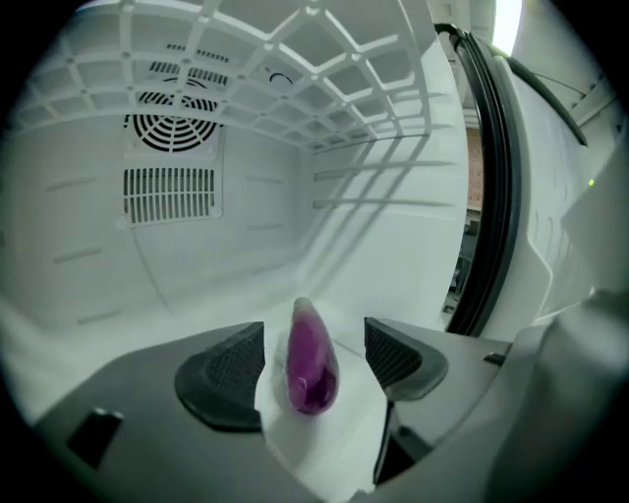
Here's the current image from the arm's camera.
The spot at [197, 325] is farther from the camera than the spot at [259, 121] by 2 cm.
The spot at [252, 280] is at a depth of 19 cm.
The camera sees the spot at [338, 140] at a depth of 17 cm.
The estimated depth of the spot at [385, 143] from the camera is 14 cm.
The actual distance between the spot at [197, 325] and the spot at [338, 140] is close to 29 cm.
